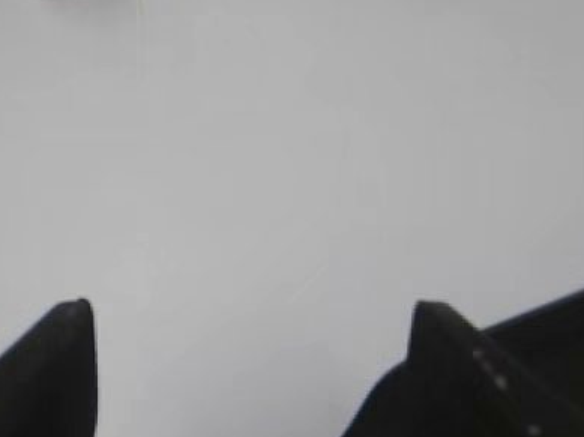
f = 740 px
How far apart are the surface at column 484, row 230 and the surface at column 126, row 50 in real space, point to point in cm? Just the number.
21.6

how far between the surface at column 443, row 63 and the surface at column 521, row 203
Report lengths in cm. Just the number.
9.2

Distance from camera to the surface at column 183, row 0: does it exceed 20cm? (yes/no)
yes

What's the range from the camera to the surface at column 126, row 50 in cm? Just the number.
40.9

